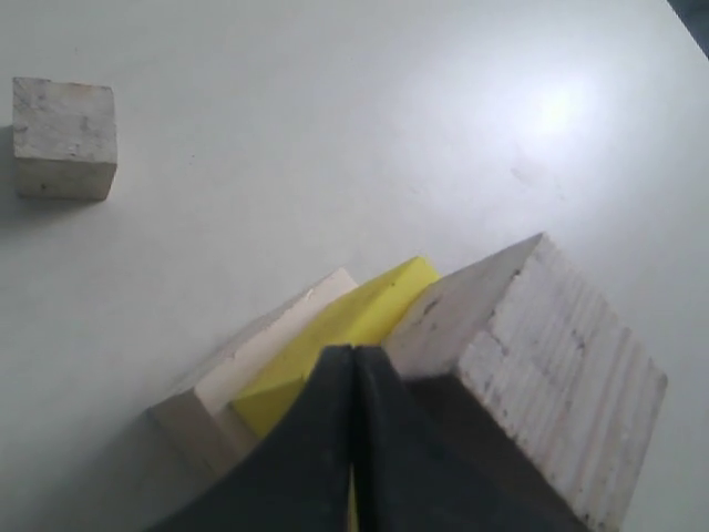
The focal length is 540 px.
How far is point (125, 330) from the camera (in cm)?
25.6
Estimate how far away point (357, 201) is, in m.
0.351
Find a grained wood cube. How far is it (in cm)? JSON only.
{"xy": [533, 355], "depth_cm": 11.9}
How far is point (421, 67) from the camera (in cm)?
42.6
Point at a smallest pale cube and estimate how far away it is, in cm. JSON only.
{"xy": [62, 121], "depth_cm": 23.5}
